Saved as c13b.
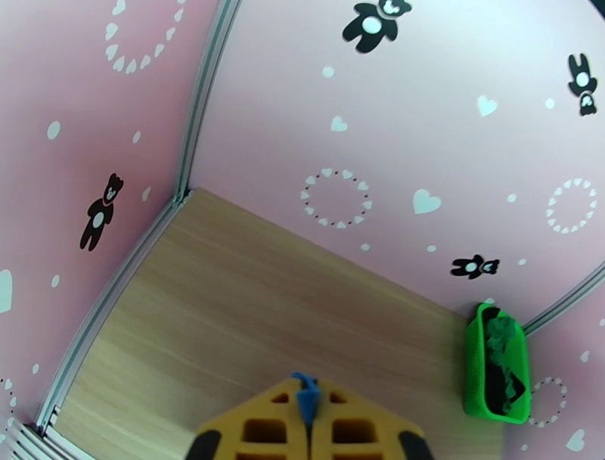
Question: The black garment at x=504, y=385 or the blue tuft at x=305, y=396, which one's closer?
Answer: blue tuft

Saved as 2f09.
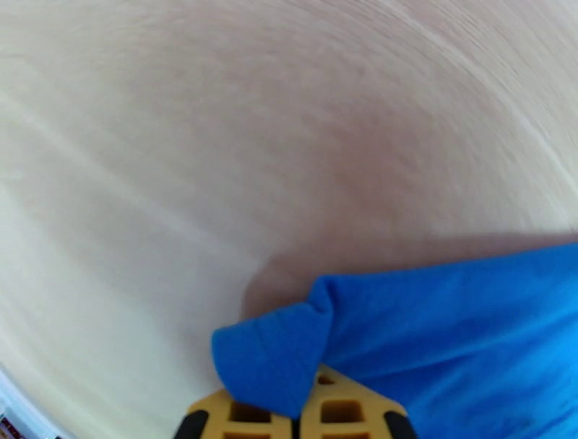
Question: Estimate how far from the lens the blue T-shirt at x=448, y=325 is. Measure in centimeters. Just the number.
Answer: 9.1

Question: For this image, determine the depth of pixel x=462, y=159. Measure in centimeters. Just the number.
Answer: 8.0

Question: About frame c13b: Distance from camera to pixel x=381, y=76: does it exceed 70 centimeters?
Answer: no

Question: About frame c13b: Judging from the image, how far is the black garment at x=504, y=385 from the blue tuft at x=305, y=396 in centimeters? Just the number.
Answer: 94.7

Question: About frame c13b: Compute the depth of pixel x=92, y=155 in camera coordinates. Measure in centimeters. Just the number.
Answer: 37.0

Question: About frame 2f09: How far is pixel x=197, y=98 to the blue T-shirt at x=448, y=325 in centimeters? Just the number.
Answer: 11.0

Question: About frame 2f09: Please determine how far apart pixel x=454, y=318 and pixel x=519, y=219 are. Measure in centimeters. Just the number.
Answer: 4.2

